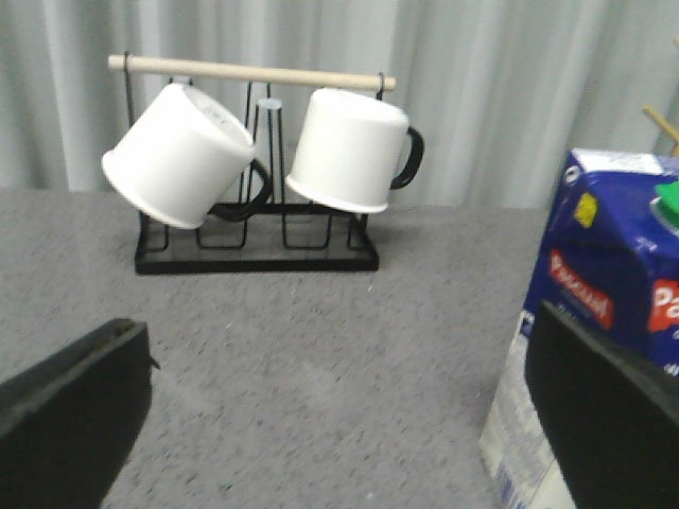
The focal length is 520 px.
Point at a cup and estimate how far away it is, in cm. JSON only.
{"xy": [352, 135], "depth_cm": 41.6}
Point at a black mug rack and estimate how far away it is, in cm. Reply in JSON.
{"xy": [286, 238], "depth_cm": 55.8}
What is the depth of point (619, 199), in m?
0.211
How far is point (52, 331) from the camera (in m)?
0.393
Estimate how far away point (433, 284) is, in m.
0.515
